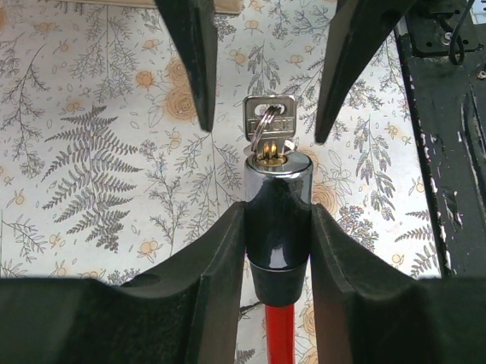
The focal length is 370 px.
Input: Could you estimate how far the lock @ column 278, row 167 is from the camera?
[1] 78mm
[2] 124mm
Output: 2
